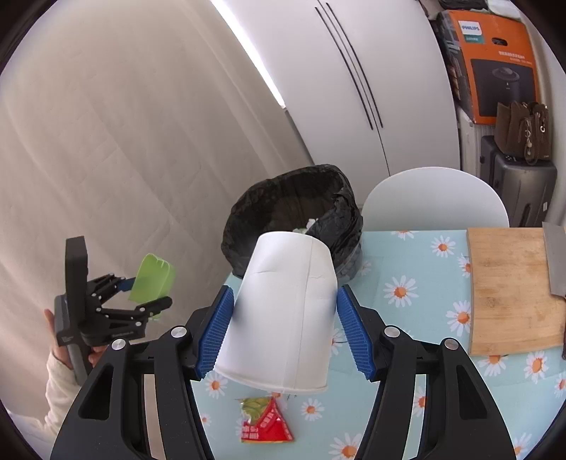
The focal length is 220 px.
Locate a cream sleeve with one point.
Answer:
[53,386]

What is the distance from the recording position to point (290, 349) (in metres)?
0.09

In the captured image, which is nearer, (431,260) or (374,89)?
(431,260)

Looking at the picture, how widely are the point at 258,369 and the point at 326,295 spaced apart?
5.3cm

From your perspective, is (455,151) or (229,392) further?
(455,151)

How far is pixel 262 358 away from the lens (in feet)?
0.29

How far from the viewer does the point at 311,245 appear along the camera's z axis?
0.404 ft

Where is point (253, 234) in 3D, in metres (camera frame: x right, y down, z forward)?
(-0.063, -0.002, 0.471)

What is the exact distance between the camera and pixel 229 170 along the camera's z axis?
876mm

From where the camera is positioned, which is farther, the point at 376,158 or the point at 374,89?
the point at 376,158

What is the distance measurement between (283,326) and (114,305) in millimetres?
665

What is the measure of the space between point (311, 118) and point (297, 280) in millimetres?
1336

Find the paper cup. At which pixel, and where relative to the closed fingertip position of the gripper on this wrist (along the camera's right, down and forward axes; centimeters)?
[283, 311], offset (-0.1, 0.0, -2.9)

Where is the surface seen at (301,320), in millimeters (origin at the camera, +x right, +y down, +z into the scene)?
(9, 41, 99)

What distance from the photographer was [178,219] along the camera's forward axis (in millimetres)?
693

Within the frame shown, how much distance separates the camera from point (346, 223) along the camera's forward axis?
0.883ft

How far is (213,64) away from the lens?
2.462 ft

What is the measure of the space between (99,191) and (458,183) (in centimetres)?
94.4

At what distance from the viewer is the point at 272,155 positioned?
1.10 m
